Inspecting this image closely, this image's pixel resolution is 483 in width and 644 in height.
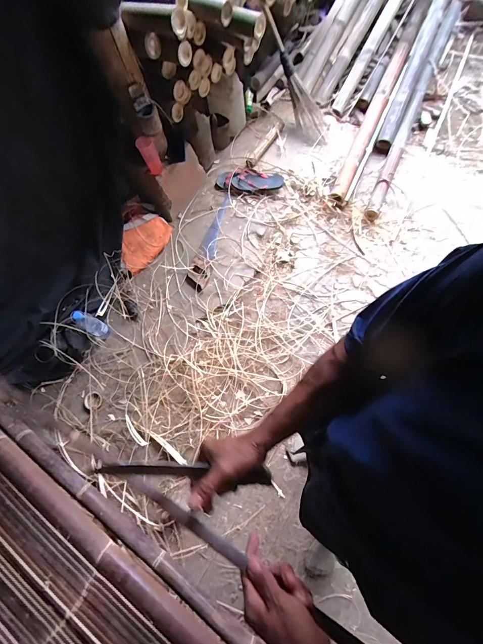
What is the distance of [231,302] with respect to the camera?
146.3 centimetres

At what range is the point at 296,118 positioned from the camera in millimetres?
1643

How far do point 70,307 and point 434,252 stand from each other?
1678 mm

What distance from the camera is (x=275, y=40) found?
1.47 metres

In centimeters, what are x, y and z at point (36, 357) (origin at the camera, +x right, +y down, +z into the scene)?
(-87.5, 15.0, 136.4)

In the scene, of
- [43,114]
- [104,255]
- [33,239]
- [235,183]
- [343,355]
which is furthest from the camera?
[235,183]

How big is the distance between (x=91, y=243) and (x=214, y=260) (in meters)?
0.56

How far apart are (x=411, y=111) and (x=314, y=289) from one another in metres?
1.14

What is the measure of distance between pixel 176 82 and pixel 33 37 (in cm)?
46.6

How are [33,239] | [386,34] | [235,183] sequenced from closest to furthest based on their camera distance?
[33,239] < [235,183] < [386,34]

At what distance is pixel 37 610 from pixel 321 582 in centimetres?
88.7

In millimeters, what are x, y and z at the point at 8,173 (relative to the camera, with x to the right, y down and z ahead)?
(-842, -536, 1157)

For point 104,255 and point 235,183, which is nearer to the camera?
point 104,255

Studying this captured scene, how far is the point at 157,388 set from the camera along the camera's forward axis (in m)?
1.36

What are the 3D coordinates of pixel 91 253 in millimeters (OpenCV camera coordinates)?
(-681, -311, 1455)

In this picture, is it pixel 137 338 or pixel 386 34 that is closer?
pixel 137 338

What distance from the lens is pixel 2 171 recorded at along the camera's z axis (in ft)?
3.75

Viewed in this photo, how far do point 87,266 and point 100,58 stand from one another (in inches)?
30.27

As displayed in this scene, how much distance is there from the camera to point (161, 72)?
1.18 m

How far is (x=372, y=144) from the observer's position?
163.3cm

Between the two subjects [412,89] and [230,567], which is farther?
[412,89]

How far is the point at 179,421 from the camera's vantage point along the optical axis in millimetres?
1327

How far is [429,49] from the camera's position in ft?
5.69
